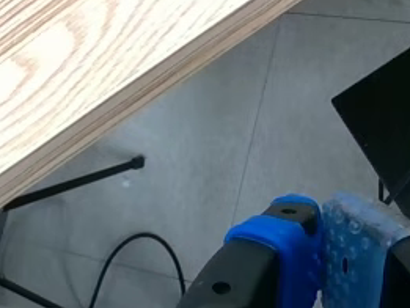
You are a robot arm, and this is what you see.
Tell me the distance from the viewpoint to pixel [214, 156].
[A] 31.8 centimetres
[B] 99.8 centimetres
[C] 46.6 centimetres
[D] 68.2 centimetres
B
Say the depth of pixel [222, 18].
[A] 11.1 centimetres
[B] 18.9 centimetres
B
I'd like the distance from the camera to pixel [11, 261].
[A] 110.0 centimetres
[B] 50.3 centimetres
A
